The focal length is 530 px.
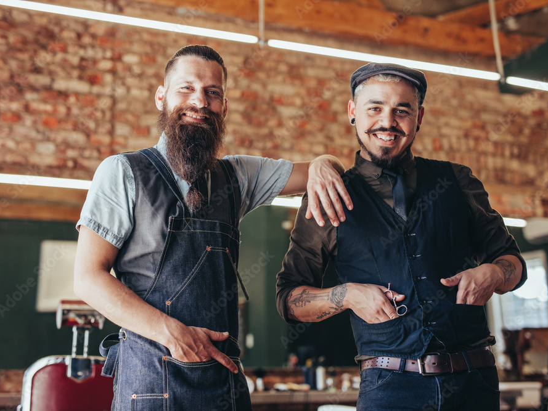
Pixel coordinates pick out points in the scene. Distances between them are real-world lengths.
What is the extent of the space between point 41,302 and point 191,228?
4.22 meters

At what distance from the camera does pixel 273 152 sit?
570 cm

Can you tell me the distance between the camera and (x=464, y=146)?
638 centimetres

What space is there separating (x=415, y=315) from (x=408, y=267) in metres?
0.16

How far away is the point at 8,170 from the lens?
4810mm

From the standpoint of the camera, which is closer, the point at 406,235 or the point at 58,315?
the point at 406,235

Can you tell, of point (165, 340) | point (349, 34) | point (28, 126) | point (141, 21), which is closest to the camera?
point (165, 340)

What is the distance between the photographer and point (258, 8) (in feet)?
18.8

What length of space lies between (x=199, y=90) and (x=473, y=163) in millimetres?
5268

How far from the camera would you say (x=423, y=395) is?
5.20 feet

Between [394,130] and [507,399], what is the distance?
4.19 m

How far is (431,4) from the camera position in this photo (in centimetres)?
653

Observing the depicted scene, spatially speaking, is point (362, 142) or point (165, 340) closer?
point (165, 340)

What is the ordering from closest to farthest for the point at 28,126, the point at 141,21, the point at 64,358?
the point at 64,358 < the point at 141,21 < the point at 28,126

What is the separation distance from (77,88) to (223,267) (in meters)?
4.10

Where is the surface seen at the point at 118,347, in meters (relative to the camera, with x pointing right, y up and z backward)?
(-0.49, -0.45, -1.64)

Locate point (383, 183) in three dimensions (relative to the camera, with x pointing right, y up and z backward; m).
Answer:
(0.41, 0.08, -1.96)

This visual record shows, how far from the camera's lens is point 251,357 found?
542 centimetres

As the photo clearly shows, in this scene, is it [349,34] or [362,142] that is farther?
[349,34]

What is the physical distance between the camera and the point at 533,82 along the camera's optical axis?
17.5 ft

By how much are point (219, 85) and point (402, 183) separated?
753 millimetres

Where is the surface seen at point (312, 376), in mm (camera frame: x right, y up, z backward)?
(387, -1737, -5329)

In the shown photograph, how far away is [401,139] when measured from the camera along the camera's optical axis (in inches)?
75.1
